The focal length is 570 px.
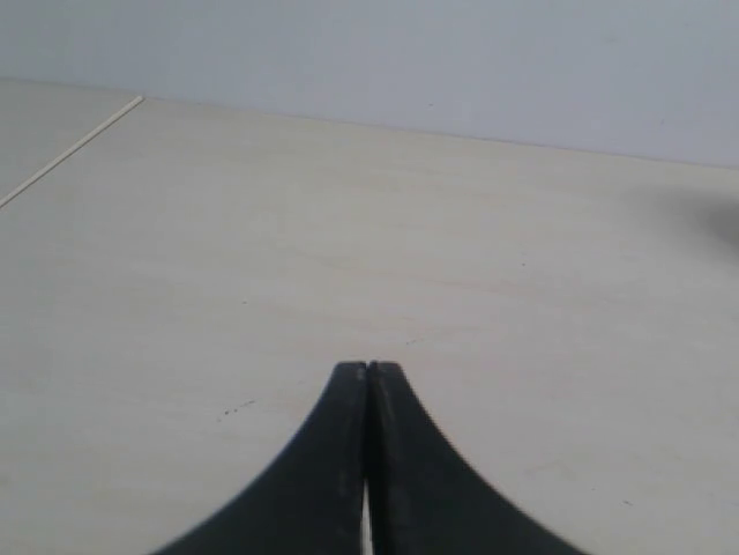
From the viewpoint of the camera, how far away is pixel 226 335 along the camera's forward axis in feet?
1.23

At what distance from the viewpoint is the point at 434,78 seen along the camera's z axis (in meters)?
0.63

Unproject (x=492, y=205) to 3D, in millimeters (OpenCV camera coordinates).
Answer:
(120, -44, 547)

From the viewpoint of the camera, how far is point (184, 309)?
0.39 m

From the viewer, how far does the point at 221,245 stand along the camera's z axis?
45.6cm

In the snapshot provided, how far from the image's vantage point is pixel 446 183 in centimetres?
57.5

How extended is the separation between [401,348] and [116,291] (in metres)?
0.20

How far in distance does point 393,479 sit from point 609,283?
16.85 inches

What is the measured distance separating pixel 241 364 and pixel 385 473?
0.960 ft

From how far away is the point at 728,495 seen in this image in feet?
1.02

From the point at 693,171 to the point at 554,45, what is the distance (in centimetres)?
21.6

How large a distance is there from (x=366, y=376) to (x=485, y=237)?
407 mm

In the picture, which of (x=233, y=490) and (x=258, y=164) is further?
(x=258, y=164)

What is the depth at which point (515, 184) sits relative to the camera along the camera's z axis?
58.4cm

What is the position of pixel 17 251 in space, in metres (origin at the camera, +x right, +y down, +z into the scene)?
(-0.259, 0.000, 0.425)

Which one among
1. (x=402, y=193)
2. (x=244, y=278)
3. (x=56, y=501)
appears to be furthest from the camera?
(x=402, y=193)

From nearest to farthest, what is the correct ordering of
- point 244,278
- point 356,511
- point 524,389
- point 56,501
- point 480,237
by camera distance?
point 356,511
point 56,501
point 524,389
point 244,278
point 480,237

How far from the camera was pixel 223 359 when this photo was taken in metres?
0.36

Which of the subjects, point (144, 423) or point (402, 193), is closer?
point (144, 423)

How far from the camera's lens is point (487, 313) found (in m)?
0.42

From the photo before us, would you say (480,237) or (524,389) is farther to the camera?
(480,237)

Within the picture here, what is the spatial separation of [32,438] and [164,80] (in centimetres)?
48.1

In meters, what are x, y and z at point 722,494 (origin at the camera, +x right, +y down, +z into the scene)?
(0.192, 0.131, 0.310)
